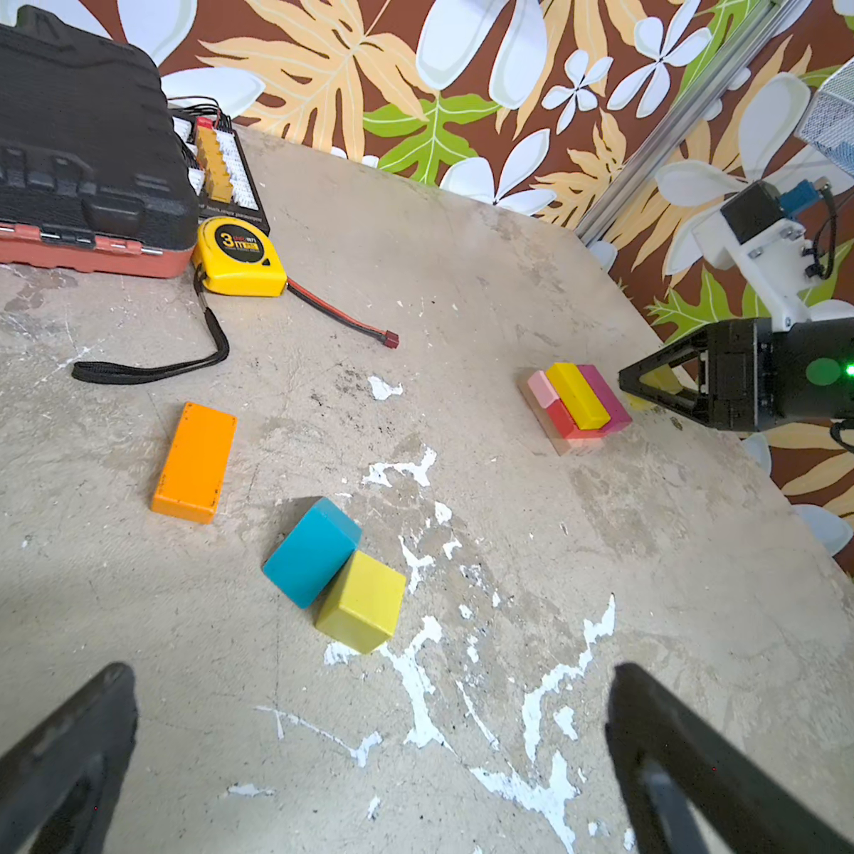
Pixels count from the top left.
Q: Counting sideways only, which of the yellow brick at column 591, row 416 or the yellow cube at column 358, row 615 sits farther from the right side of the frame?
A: the yellow cube
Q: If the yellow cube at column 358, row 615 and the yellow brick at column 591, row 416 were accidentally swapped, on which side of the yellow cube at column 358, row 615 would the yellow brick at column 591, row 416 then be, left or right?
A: left
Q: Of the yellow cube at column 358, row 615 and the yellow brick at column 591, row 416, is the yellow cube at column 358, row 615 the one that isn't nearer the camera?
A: no
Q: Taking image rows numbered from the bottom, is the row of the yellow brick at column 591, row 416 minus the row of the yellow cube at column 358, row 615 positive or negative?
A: positive
